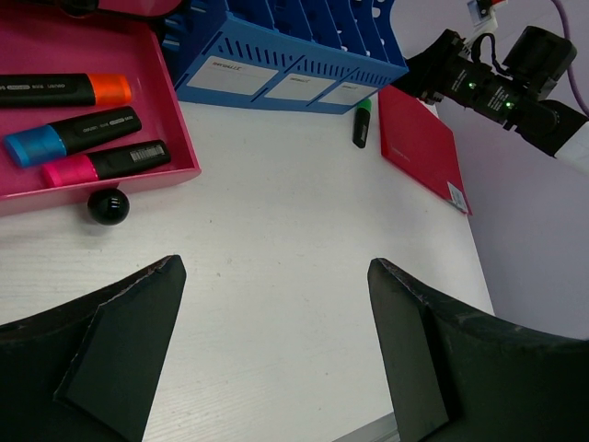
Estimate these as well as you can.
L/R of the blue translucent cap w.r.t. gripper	Left
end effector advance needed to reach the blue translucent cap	127 millimeters
